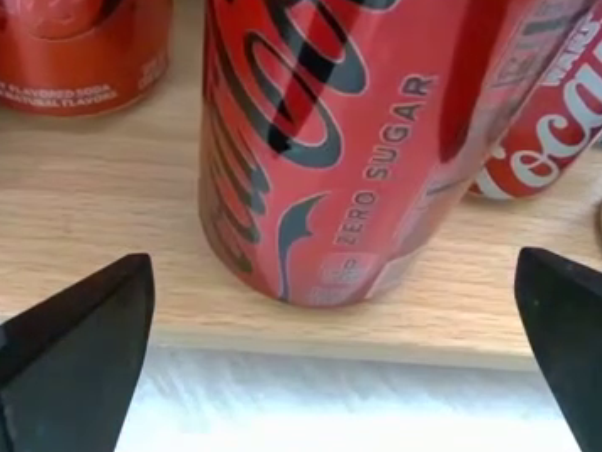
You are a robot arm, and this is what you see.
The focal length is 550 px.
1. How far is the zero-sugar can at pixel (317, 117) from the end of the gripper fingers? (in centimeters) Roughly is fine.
4
